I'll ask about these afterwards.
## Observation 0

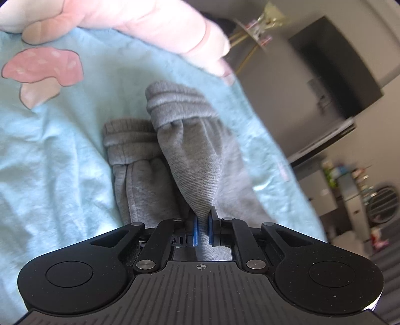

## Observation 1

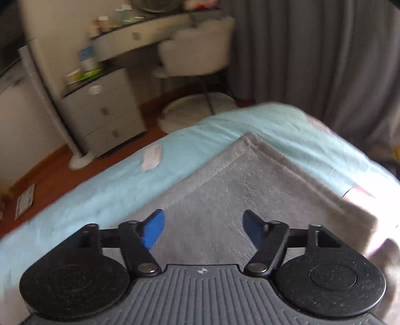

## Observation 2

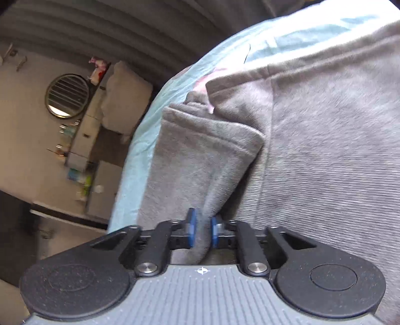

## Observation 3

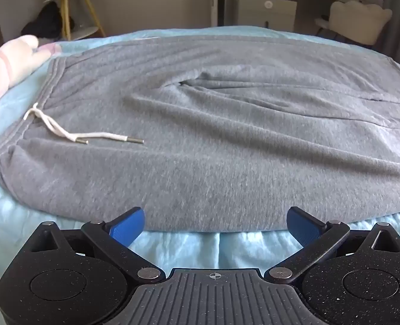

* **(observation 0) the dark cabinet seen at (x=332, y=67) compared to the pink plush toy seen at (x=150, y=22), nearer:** the pink plush toy
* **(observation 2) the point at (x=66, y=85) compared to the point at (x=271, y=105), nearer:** the point at (x=271, y=105)
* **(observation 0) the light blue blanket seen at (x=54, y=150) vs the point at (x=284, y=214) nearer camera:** the light blue blanket seen at (x=54, y=150)
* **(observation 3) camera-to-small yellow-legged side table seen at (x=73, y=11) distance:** 150.3 centimetres
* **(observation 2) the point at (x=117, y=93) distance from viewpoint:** 96.1 centimetres
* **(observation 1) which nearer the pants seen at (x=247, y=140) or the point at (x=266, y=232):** the point at (x=266, y=232)
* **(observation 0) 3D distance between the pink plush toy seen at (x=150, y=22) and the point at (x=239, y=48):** 178.4 centimetres
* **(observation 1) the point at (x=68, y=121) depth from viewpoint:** 98.2 centimetres
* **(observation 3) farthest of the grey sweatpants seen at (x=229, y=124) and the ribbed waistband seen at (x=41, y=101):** the ribbed waistband
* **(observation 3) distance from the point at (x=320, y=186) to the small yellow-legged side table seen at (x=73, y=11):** 234.1 centimetres
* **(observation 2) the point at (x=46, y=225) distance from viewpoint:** 119.5 centimetres
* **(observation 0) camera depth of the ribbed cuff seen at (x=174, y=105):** 18.5 centimetres
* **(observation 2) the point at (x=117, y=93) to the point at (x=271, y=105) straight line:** 107.7 centimetres
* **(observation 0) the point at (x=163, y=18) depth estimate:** 31.9 centimetres
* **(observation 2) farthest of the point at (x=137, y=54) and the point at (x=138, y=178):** the point at (x=137, y=54)
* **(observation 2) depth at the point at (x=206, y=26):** 76.0 centimetres
